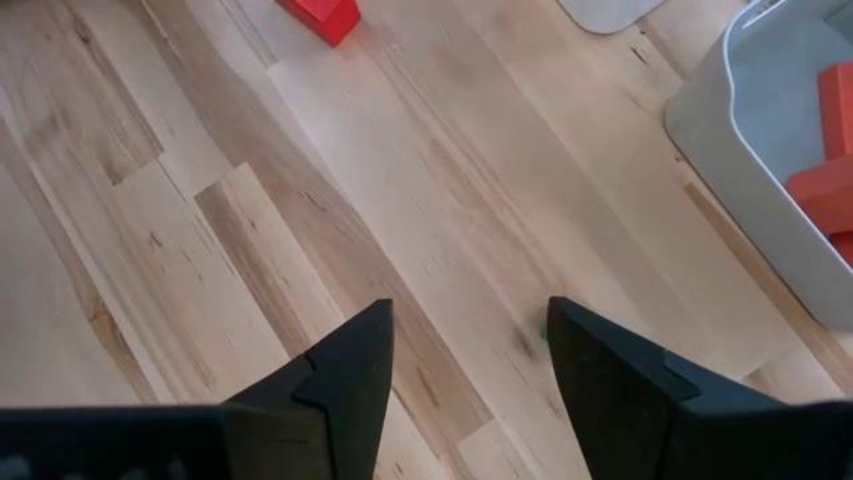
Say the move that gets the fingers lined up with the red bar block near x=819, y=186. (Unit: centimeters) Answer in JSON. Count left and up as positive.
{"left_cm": -20.0, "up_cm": 0.2}
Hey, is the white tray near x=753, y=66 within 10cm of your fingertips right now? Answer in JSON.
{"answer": false}
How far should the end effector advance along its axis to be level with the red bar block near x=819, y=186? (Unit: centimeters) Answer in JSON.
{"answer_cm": 13.5}
